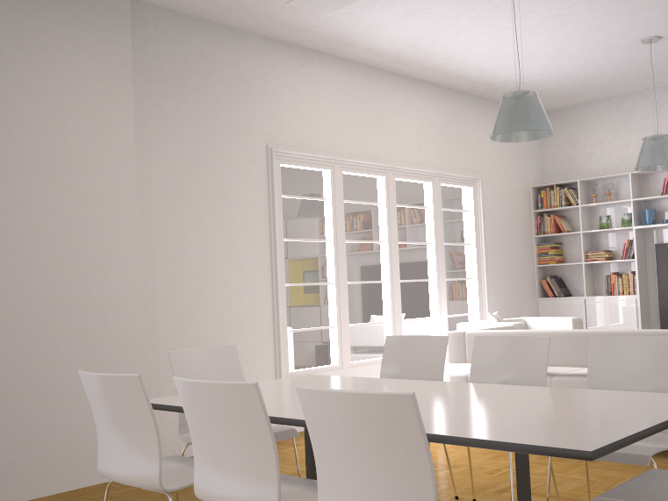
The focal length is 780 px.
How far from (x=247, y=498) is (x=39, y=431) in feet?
9.30

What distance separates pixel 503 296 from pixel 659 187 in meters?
2.27

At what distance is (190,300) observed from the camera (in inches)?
242

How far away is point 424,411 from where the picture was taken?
3070 millimetres

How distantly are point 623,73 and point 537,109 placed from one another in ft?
12.6

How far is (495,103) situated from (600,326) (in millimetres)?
3035

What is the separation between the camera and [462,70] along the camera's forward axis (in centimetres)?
822

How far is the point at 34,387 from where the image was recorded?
198 inches

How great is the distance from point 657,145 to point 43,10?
5346 mm

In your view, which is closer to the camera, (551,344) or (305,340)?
(551,344)

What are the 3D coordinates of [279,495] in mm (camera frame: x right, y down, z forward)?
(-182, 823, 2626)

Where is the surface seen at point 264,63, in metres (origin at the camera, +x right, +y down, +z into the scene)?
(-0.61, -1.65, 6.88)

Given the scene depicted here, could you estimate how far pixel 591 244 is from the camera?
975cm

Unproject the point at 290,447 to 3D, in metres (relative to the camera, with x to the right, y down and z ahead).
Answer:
(-0.34, 1.56, 6.21)

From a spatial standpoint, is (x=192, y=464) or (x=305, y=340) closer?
(x=192, y=464)

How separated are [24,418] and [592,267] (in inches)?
280

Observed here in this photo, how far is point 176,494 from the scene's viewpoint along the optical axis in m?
3.72

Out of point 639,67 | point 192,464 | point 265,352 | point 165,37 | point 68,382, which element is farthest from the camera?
point 639,67

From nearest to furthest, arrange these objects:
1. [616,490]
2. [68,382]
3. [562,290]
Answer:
[616,490]
[68,382]
[562,290]

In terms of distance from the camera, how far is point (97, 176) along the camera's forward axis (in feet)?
17.9

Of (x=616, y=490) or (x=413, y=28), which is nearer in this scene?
(x=616, y=490)

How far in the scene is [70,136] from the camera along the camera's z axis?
5.32 meters

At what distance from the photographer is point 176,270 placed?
6.07 metres
